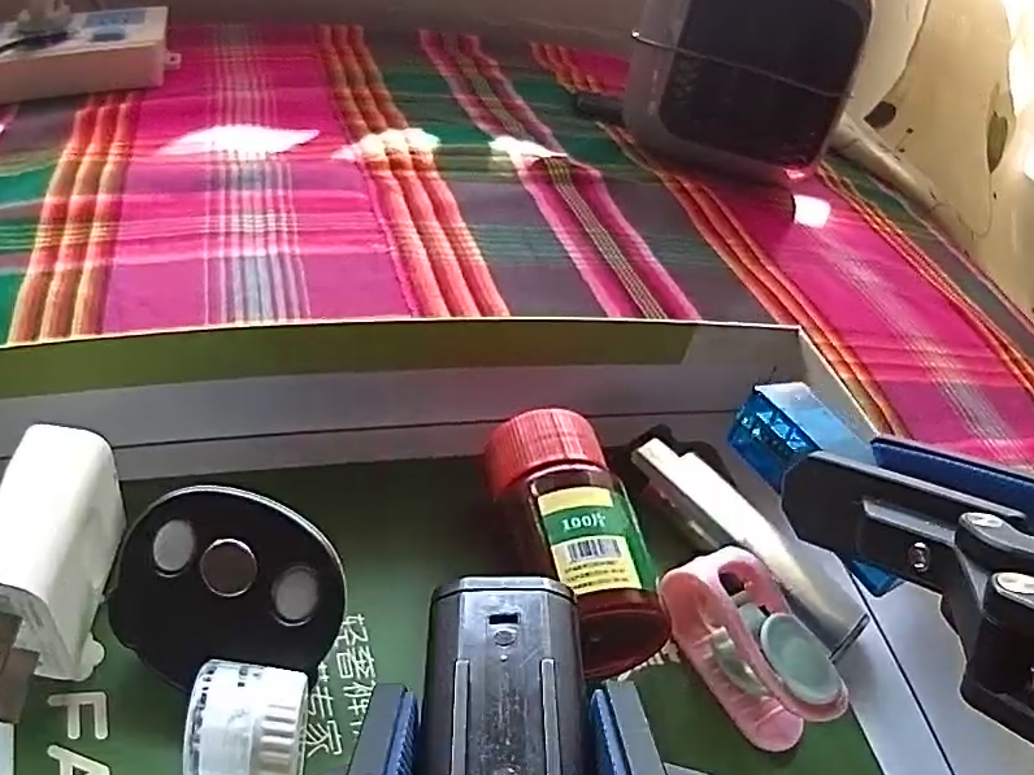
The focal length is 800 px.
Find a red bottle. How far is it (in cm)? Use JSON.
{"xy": [567, 512], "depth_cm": 16.2}
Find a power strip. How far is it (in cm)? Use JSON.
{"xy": [112, 48], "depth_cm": 31.3}
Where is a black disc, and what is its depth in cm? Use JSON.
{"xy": [221, 577], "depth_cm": 14.2}
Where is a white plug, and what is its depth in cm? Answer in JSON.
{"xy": [33, 577], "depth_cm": 12.2}
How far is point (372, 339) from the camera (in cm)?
18.6
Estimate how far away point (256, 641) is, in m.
0.146
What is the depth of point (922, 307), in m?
0.348
